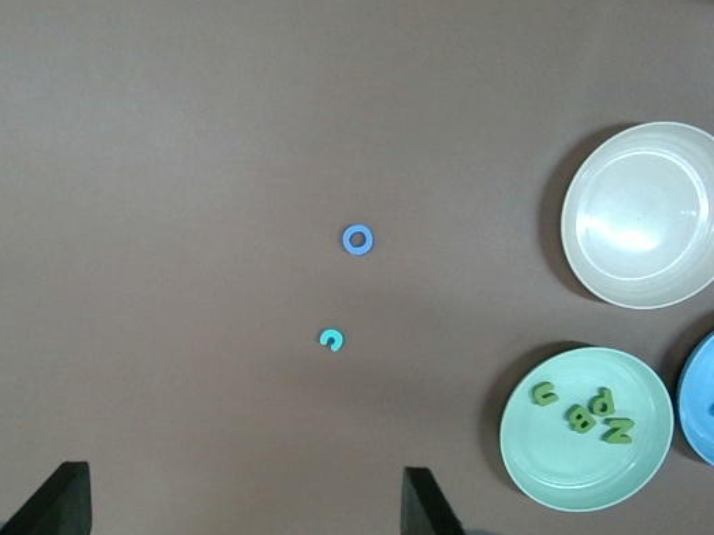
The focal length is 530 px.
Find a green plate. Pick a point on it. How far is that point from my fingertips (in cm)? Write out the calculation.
Where the fingertips would meet: at (247, 492), depth ≈ 16.4 cm
Green plate: at (566, 470), depth ≈ 62.6 cm
Forward = object depth − fingertip depth = 62.6 − 16.4 = 46.2 cm
Right of the fingertips ≈ 35.1 cm
Down from the fingertips ≈ 15.0 cm
Distance = √(forward² + right² + down²) = √(46.2² + 35.1² + 15.0²) = 59.9 cm
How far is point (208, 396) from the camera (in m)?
0.61
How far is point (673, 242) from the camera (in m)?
0.58
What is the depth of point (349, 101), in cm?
56.2
